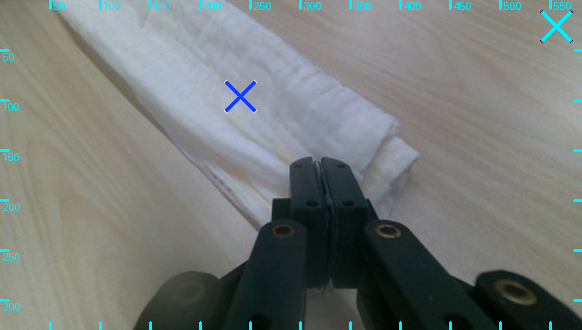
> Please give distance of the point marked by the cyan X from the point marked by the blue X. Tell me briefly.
About 16.5 centimetres, straight-line.
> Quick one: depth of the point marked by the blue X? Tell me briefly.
Maybe 14.0 centimetres.
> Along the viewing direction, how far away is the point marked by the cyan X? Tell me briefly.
Roughly 15.2 centimetres from the viewpoint.
